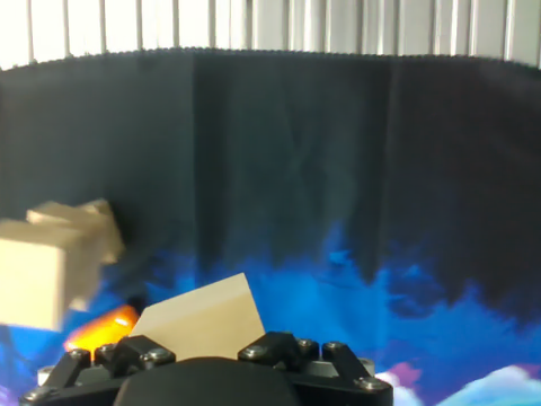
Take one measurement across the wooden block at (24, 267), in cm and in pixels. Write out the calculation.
True size ≈ 7.3 cm
Opposite edges: (18, 324), (30, 225)
Size in pixels = √((30 - 18)² + (324 - 225)²) = 100 px
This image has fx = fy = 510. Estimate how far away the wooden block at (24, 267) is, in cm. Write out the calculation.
Distance = focal length · true size / size in pixels = 510 · 7.3 / 100 = 37.2 cm
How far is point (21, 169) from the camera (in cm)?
57.9
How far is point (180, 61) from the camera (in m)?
0.56
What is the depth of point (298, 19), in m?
0.56
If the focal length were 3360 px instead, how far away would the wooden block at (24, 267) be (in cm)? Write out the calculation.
Distance = focal length · true size / size in pixels = 3360 · 7.3 / 100 = 245.3 cm
